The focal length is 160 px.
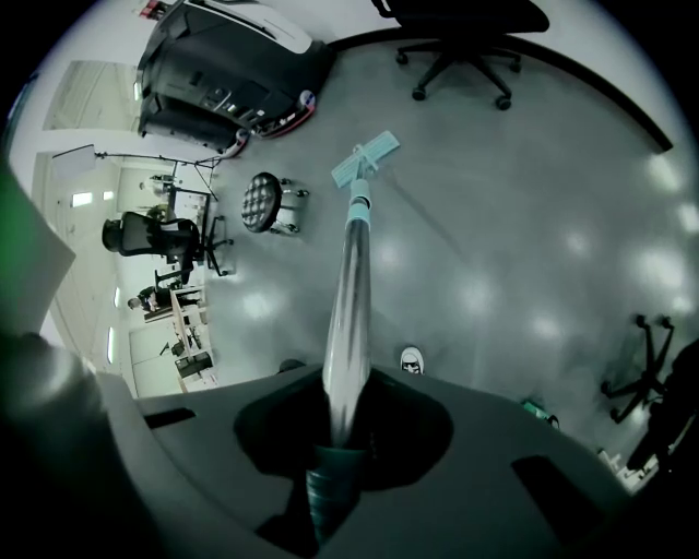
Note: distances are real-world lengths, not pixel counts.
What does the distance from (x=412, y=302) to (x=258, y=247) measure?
1.171 m

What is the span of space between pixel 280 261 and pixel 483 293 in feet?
3.810

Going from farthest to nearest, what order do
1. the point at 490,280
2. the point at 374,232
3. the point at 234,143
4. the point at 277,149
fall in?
the point at 234,143
the point at 277,149
the point at 374,232
the point at 490,280

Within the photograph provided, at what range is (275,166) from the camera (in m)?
1.016

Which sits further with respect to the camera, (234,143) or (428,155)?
(234,143)

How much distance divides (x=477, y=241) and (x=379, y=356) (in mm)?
710

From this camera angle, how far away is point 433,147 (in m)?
0.568

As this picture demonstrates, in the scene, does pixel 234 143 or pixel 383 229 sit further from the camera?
pixel 234 143

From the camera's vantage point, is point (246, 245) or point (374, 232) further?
point (246, 245)

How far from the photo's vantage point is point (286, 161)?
96.0cm

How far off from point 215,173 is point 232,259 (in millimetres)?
1345

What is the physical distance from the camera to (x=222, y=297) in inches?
67.43

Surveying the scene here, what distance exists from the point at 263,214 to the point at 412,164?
30.43 inches

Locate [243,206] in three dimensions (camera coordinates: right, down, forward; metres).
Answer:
(-0.665, -0.455, 0.871)

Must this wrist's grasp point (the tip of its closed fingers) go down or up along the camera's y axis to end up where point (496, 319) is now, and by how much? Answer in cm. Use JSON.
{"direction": "down", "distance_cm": 11.0}

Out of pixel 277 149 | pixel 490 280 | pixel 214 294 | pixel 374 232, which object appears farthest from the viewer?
pixel 214 294

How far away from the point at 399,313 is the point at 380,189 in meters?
0.590

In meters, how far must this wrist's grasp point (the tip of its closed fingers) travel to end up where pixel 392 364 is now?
0.814

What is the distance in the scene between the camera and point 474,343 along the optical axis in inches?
23.39

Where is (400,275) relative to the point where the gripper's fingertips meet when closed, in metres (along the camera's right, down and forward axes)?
(0.231, -0.073, 0.613)

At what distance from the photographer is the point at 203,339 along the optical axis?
9.021 feet

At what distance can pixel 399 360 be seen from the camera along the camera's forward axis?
2.524 ft

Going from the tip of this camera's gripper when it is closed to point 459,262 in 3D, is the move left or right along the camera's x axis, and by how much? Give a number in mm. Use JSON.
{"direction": "right", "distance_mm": 451}

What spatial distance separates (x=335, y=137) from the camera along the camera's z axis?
77.0cm

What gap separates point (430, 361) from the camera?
693 millimetres

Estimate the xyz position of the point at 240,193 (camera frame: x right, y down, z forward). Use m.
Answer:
(-1.021, -0.808, 1.274)

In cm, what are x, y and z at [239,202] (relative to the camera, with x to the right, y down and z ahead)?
(-102.9, -72.5, 128.9)
